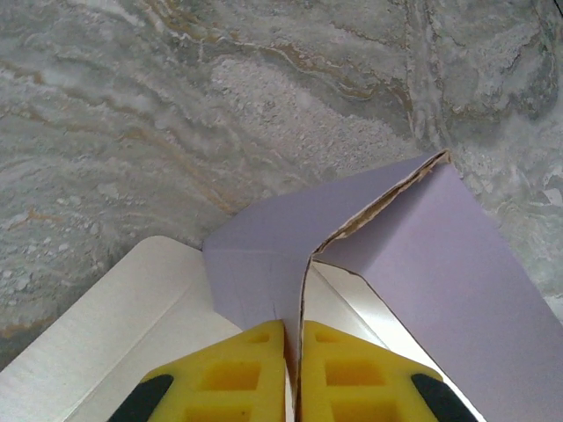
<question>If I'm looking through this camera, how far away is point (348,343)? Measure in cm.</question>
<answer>7.5 cm.</answer>
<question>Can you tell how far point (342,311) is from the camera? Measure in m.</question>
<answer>The camera is 0.229 m from point (342,311).</answer>
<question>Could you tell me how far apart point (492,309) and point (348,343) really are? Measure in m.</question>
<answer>It comes to 0.042 m.</answer>
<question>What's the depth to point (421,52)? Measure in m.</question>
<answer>That's 0.297 m.</answer>
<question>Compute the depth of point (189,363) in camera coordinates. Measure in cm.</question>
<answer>It's roughly 6.8 cm from the lens.</answer>
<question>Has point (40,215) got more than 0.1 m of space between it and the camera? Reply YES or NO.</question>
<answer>YES</answer>
